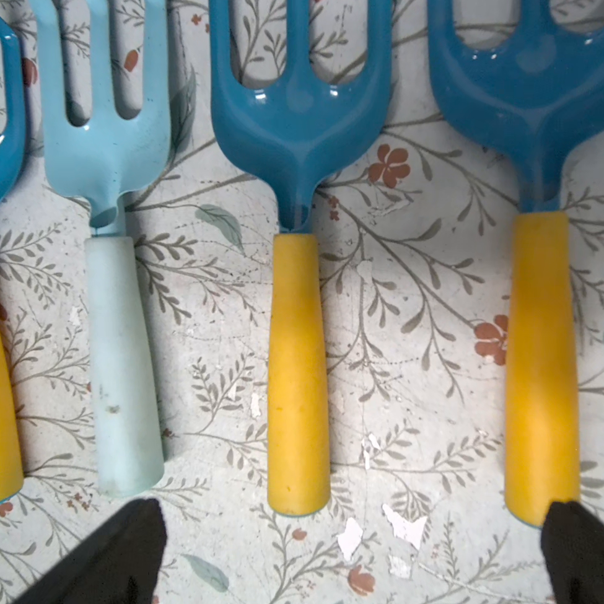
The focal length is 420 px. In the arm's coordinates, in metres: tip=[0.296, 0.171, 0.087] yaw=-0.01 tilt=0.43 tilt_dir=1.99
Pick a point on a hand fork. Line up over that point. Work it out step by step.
Hand fork: at (530, 97)
Going straight down, the gripper lands at: (398, 400)
Offset right in the picture ≈ 0.047 m
Offset up in the picture ≈ 0.108 m
Picture right, in the arm's axes = (cos(yaw), sin(yaw)) = (cos(-0.01), sin(-0.01)) = (1.000, -0.010)
Picture up, in the arm's axes = (-sin(yaw), cos(yaw)) = (0.010, 1.000)
Move = offset right · picture right + offset up · picture up = 0.047 · (1.000, -0.010) + 0.108 · (0.010, 1.000) = (0.048, 0.108) m
New position = tip + move = (0.296, 0.171) + (0.048, 0.108) = (0.344, 0.279) m
Length of the move = √(0.048² + 0.108²) = 0.118 m
Lined up to begin with (within 0.02 m)? 0.118 ≥ 0.02, so no
